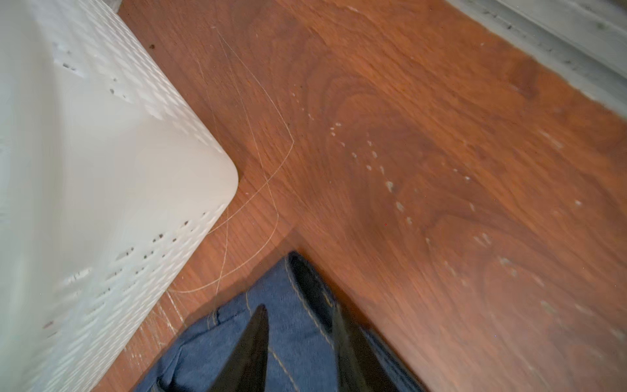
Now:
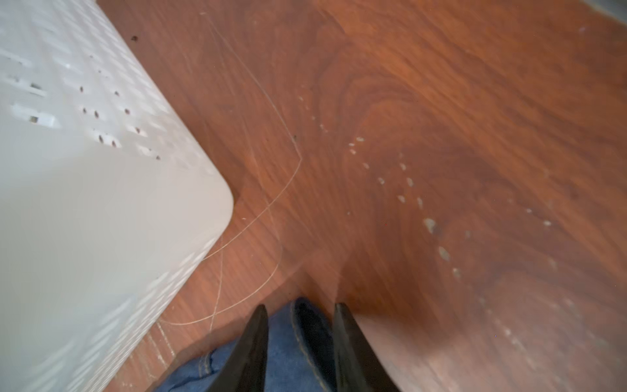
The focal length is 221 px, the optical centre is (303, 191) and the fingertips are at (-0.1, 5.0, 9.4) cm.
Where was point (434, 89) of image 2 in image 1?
[390, 85]
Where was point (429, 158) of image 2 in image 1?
[388, 136]
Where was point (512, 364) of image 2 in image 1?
[450, 287]
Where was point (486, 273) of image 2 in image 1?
[429, 219]
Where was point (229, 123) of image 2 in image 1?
[234, 116]
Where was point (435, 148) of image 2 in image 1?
[392, 128]
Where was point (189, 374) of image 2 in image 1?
[198, 330]
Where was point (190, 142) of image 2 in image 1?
[202, 128]
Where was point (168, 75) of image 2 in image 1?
[182, 77]
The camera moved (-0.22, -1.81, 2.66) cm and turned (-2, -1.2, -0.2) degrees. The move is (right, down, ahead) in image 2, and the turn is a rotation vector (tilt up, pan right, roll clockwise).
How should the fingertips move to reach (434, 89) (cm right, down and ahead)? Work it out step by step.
In image 1: (390, 85)
Lens distortion: small
Without the rotation = (390, 85) rotated by (2, 1.2, 0.2) degrees = (397, 75)
Shift in x = 397 - 434 = -37 px
Pixels from centre = 397 - 303 = 94 px
Depth = (focal length * move right - pixels from centre * move ahead) / shift = (221 * (-0.22) - 94 * 2.66) / (-37) = (-48.62 - 250.04) / (-37) = -298.66 / (-37) = 8.1 cm
Right of the camera: about 4.8 cm
Down from the camera: about -3.5 cm
From the fingertips = (right, down, depth) - fingertips = (4.8, -3.5, 8.1) - (-0.1, 5.0, 9.4) = (4.9, -8.5, -1.3) cm
Between the fingers? no
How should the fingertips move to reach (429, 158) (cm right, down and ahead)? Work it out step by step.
In image 1: (388, 136)
Lens distortion: small
Without the rotation = (388, 136) rotated by (2, 1.2, 0.2) degrees = (394, 128)
Shift in x = 394 - 429 = -35 px
Pixels from centre = 394 - 303 = 91 px
Depth = (focal length * move right - pixels from centre * move ahead) / shift = (221 * (-0.22) - 91 * 2.66) / (-35) = (-48.62 - 242.06) / (-35) = -290.68 / (-35) = 8.3 cm
Right of the camera = (x - centre x) * depth / focal length = (429 - 303) * 8.3 / 221 = 4.7 cm
Down from the camera = (y - centre y) * depth / focal length = (158 - 191) * 8.3 / 221 = -1.2 cm
From the fingertips = (right, down, depth) - fingertips = (4.7, -1.2, 8.3) - (-0.1, 5.0, 9.4) = (4.8, -6.2, -1.1) cm
Between the fingers? no
